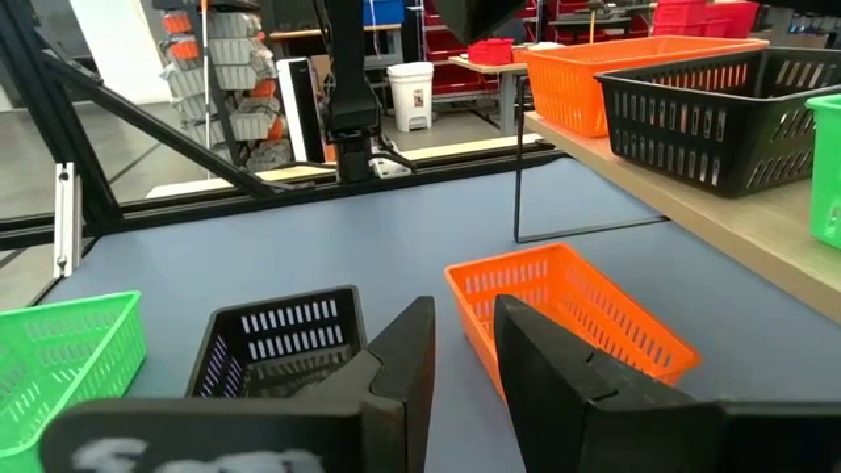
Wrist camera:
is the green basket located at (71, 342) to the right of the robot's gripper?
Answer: no
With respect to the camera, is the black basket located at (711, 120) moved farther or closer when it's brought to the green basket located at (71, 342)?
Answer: farther
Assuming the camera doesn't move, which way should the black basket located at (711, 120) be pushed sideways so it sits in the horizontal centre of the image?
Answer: left
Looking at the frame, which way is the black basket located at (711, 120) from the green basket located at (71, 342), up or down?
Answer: up
